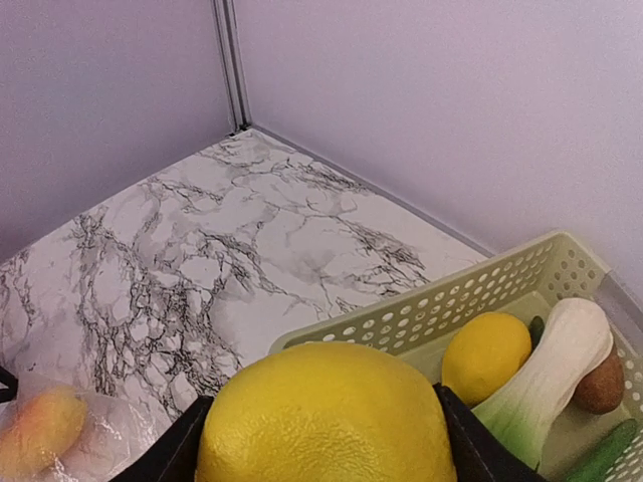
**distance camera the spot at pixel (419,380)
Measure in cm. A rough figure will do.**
The camera is 8 cm from the spot at pixel (419,380).

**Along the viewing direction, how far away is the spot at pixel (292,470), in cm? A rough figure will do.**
6 cm or so.

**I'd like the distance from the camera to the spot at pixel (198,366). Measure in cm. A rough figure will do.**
Looks like 29 cm.

